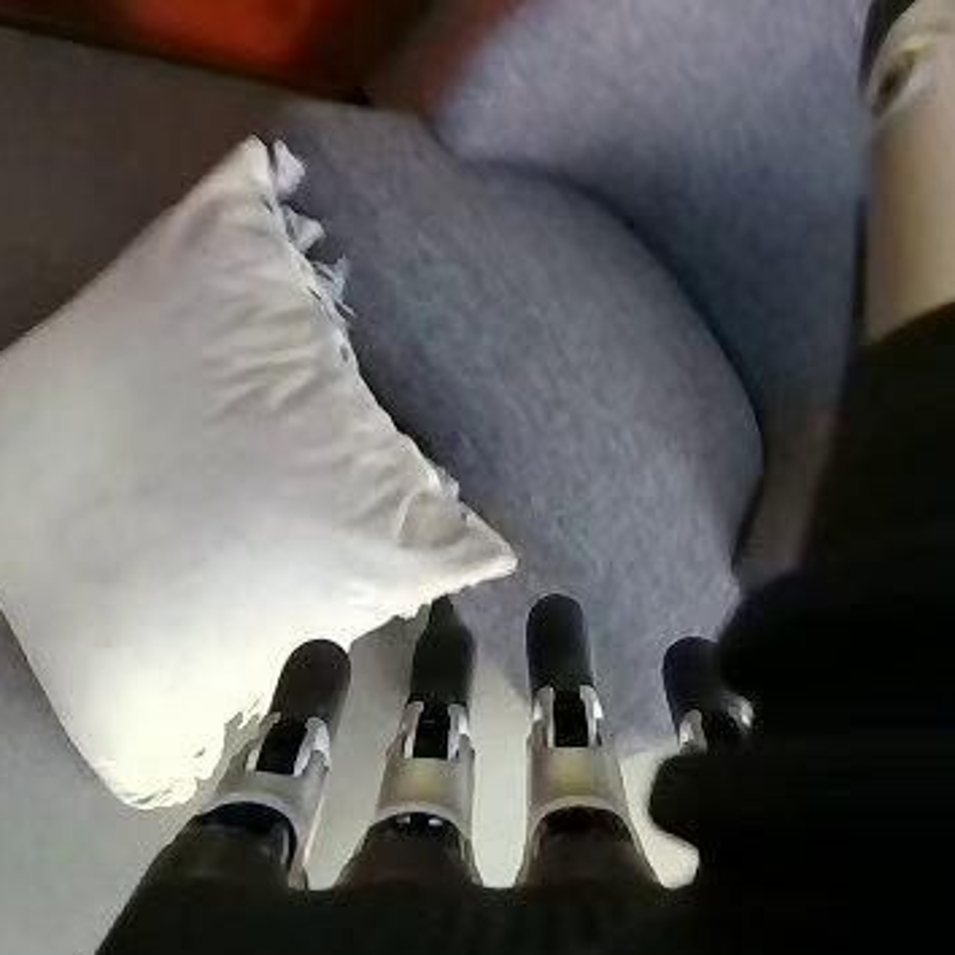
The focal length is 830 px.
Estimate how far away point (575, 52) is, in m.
0.82
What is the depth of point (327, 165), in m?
0.68
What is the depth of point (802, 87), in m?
1.00
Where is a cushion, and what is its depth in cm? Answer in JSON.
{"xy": [184, 497], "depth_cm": 57.5}
